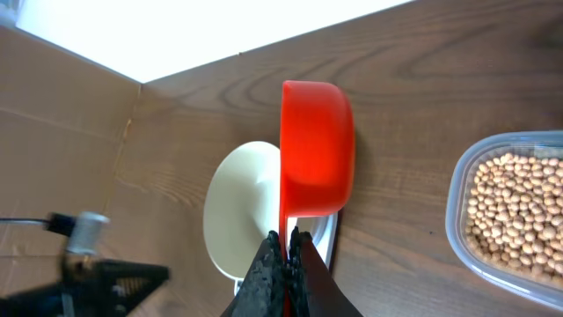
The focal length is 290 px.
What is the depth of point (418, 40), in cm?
36.7
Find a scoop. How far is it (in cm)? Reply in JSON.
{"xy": [318, 142], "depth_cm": 9.2}
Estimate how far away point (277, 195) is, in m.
0.41
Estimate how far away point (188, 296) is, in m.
0.54
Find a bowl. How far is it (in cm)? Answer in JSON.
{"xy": [540, 144], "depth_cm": 21.3}
